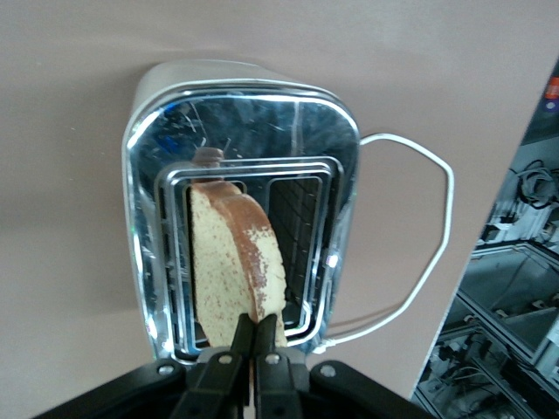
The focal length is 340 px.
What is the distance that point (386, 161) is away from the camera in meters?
0.465

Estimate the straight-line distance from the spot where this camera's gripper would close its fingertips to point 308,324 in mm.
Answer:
140

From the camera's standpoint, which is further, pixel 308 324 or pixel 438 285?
pixel 438 285

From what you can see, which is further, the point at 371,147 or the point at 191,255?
the point at 371,147

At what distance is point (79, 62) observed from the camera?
298mm

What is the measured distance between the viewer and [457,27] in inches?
16.09

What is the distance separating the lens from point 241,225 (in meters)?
0.151

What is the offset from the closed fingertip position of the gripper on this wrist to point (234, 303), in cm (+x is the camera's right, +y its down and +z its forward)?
(-1.2, -1.5, 0.1)

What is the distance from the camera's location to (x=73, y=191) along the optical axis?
13.61 inches

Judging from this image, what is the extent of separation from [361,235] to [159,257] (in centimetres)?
35.6

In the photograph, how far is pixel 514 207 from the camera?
65.22 inches

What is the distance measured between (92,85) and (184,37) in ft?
0.316

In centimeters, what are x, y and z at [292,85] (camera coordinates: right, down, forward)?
(0.6, -7.4, 19.9)

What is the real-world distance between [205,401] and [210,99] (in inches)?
5.71

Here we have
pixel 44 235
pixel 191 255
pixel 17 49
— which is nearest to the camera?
pixel 191 255

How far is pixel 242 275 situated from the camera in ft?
0.486

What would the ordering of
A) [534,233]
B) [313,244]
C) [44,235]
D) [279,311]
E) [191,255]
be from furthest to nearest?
[534,233] > [44,235] > [313,244] > [191,255] > [279,311]

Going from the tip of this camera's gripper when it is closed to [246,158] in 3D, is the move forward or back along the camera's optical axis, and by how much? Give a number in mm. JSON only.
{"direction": "forward", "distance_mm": 37}

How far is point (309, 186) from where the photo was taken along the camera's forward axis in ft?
0.806

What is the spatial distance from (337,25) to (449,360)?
2387mm

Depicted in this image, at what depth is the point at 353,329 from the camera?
612 millimetres

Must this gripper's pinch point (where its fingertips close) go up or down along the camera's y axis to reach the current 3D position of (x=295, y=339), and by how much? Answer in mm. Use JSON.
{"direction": "down", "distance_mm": 52}

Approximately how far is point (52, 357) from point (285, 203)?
37.9 centimetres

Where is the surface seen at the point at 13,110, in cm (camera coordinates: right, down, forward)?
(-23.9, -8.9, 29.8)

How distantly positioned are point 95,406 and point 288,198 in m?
0.205

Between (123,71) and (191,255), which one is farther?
(123,71)

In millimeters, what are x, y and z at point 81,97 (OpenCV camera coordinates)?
(-186, -106, 311)
